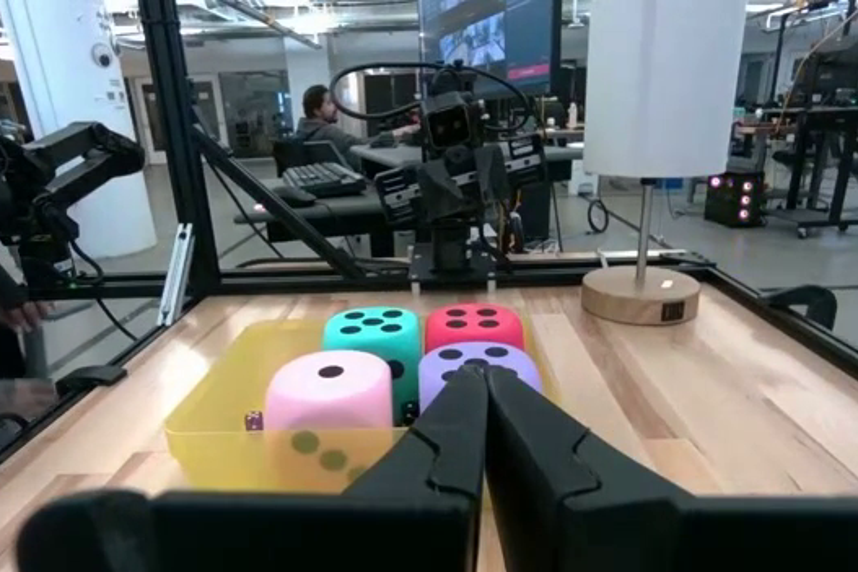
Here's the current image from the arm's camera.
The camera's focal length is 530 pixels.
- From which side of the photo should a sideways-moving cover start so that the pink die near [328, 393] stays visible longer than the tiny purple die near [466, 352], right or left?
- Right
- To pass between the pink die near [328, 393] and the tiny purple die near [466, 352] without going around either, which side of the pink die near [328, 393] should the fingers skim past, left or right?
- Right
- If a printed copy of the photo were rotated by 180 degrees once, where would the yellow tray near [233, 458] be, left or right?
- Right
